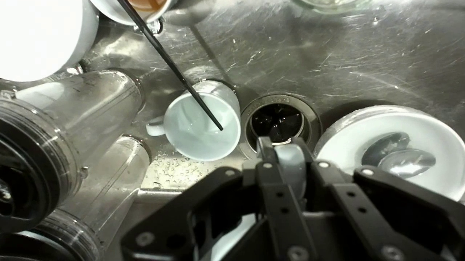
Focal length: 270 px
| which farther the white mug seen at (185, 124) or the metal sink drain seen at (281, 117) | the metal sink drain |
